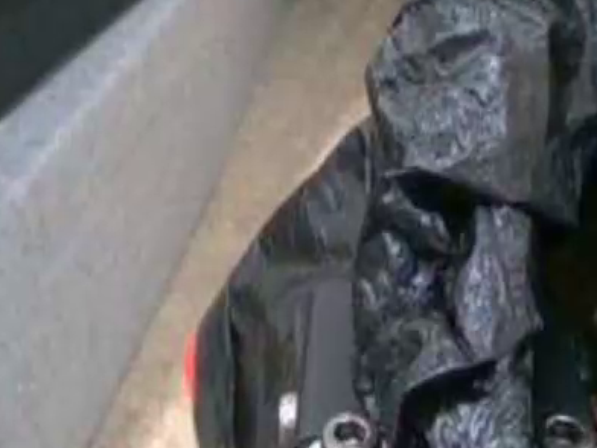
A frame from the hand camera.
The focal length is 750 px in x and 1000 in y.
Between the point at (217, 264) and the point at (122, 151), the one more in the foreground is the point at (122, 151).
As far as I can tell, the point at (73, 389) is 49.7 centimetres from the camera.
The range from the camera to the point at (37, 38) is 45.2 centimetres.
The camera is separated from the point at (60, 63) by 47.4 centimetres.
Out of the point at (153, 130) and the point at (192, 249), closest to the camera is the point at (153, 130).
The estimated distance from the point at (60, 63) to the point at (37, 38) is 2.5 centimetres.
In the real scene, the point at (217, 264) and the point at (153, 130) are separated by 12.0 centimetres, point to point.
